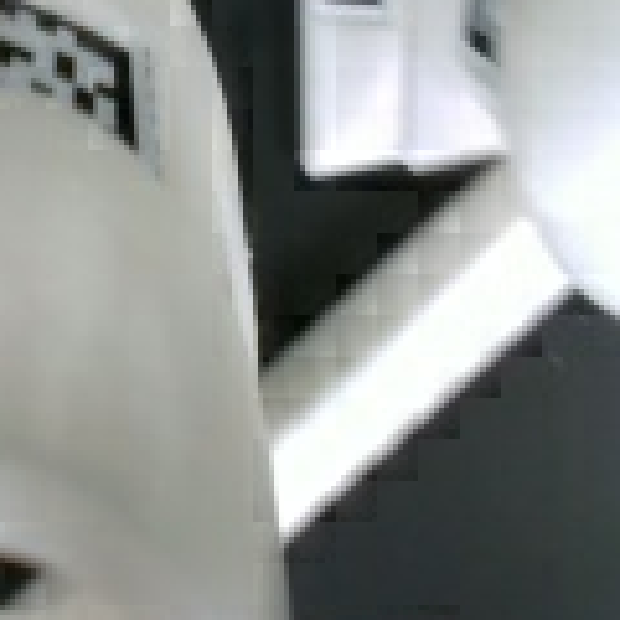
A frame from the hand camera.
### Determine the distance from pixel (601, 178) to pixel (586, 410). Report lengths in m. Number only.
0.184

### What's the distance to pixel (421, 353) from the camera position? Report lengths in m. Number only.
0.263

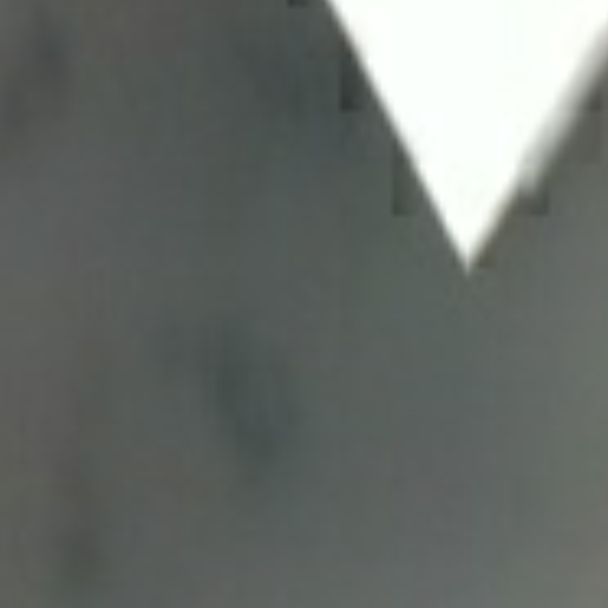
### Determine the distance from pixel (16, 35) to pixel (473, 349). Report lengths in m. Number only.
0.075

### What's the distance to pixel (16, 160) from the camera position? Report lengths in m. Number only.
0.163

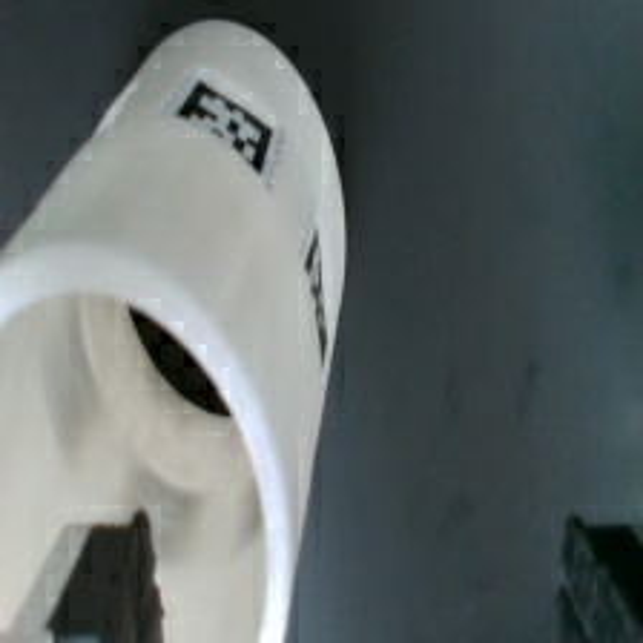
### Determine the distance from pixel (581, 78) to pixel (432, 526). Report lengths in m. Number only.
0.112

### What's the distance to pixel (592, 452) from the camera position? Report lengths in m. Number only.
0.187

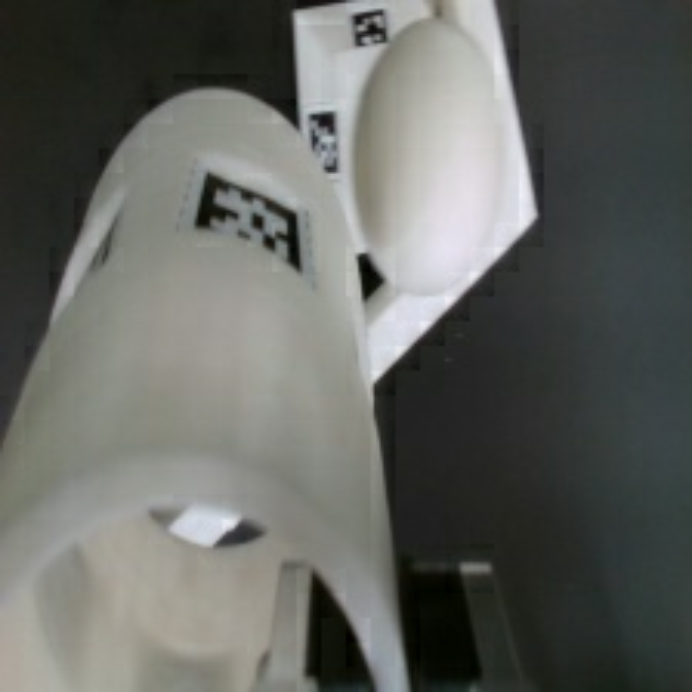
### Determine the distance from pixel (647, 307) to pixel (517, 452). Report lengths in m. Number only.
0.112

### What's the distance to pixel (412, 542) from the camera position? Report lengths in m. Number only.
0.361

